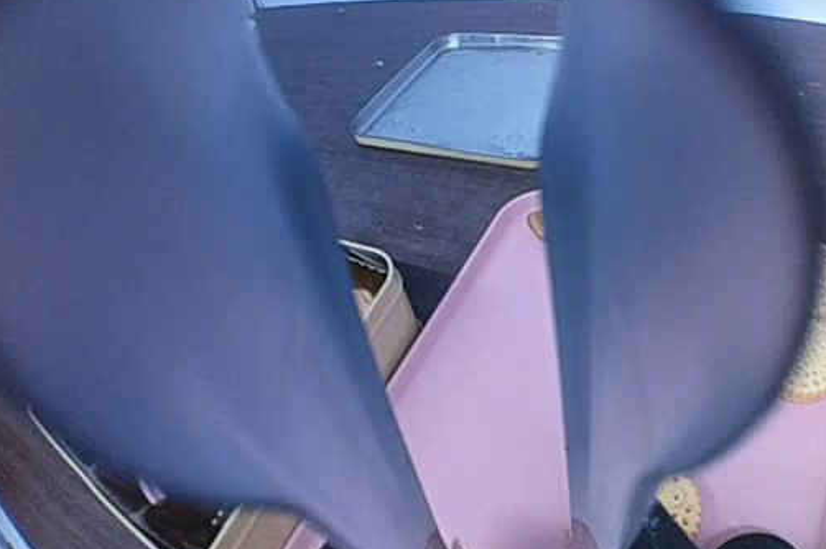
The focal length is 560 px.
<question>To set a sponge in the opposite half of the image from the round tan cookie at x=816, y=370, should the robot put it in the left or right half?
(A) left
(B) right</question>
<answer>(A)</answer>
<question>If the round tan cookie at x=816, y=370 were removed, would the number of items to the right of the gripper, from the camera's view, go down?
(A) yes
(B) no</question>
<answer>(A)</answer>
